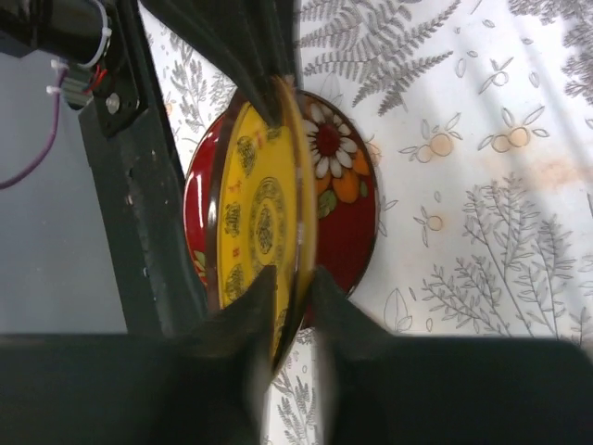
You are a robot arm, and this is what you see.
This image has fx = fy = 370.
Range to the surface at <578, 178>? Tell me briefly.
Its depth is about 0.166 m.
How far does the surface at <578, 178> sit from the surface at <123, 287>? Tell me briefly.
It comes to 0.372 m.
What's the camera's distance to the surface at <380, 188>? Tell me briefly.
It's roughly 0.218 m from the lens.
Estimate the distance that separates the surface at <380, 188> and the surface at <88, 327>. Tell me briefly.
That's roughly 0.365 m.
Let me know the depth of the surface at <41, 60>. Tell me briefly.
Estimated at 0.456 m.
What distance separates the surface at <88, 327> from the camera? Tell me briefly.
It's roughly 0.404 m from the lens.
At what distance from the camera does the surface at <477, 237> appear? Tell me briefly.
Around 0.190 m.
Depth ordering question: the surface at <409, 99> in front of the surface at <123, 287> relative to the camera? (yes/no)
yes
